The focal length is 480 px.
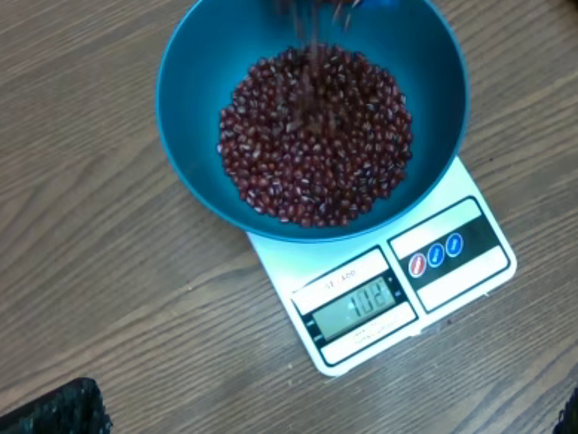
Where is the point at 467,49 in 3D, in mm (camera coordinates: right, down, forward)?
(139, -131, 368)

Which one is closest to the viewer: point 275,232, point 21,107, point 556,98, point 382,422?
point 275,232

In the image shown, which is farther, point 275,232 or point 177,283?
point 177,283

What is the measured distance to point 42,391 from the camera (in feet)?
1.105

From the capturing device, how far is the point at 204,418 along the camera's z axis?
321mm

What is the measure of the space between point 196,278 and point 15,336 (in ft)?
0.424

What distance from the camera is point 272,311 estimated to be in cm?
33.3

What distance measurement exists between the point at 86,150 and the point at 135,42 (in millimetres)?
95

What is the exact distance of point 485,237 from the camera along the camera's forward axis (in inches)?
12.31

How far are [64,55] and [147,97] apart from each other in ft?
0.255

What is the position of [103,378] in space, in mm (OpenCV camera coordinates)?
(-124, 109, 335)

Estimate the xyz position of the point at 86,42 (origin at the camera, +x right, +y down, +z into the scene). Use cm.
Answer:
(-15.7, -13.7, 40.3)

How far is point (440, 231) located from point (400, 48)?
121 millimetres

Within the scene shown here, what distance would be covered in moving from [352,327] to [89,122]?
0.820 ft

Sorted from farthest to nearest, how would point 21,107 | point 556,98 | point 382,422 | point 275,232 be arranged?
point 21,107, point 556,98, point 382,422, point 275,232

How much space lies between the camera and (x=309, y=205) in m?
0.301

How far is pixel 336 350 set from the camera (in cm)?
30.7

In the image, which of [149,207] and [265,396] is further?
[149,207]

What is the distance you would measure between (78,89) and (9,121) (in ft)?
0.182

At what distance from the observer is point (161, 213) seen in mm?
360

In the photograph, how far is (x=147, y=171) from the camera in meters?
0.370

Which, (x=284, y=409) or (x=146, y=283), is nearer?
(x=284, y=409)

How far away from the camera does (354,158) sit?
30.7 cm
